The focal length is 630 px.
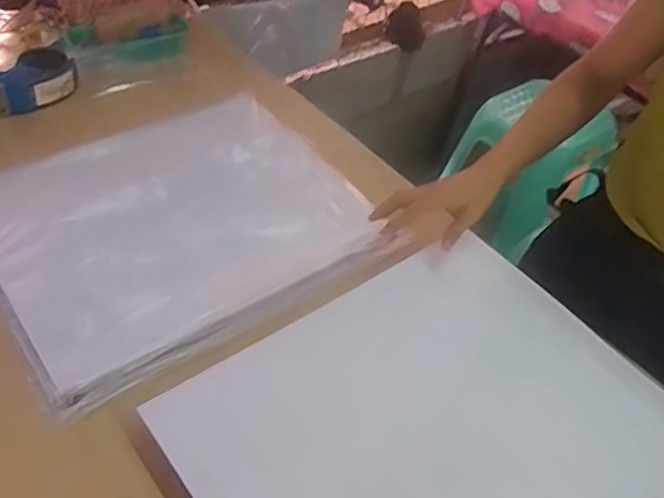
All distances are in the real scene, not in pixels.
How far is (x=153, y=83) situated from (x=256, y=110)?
234 mm

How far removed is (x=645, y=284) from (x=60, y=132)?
92.6 cm

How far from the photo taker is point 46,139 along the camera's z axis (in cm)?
106.5

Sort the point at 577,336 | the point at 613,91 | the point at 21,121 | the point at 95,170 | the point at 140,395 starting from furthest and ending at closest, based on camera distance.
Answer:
1. the point at 21,121
2. the point at 95,170
3. the point at 613,91
4. the point at 577,336
5. the point at 140,395

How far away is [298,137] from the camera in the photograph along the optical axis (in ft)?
3.560

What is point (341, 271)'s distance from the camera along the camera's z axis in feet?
2.897

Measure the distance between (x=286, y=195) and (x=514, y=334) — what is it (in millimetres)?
401

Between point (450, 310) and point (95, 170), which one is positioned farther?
point (95, 170)

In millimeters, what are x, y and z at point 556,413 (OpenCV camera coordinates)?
(240, 179, 712)

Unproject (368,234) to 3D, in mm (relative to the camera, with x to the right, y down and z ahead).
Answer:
(51, -21, 935)

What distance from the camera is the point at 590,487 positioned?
2.176 feet

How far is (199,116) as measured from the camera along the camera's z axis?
106.7 cm

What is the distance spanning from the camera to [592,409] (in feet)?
2.368

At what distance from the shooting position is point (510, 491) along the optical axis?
649 millimetres

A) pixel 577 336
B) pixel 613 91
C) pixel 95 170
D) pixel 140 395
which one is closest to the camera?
pixel 140 395

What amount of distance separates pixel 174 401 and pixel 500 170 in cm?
49.1

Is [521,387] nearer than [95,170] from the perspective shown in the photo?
Yes

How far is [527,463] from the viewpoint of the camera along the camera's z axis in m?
0.669

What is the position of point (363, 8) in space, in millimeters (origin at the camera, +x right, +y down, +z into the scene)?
(89, -742, 2012)

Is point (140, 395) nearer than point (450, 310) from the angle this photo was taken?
Yes

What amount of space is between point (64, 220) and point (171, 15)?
0.566m

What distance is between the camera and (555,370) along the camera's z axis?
2.443ft

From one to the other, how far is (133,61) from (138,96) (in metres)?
0.076
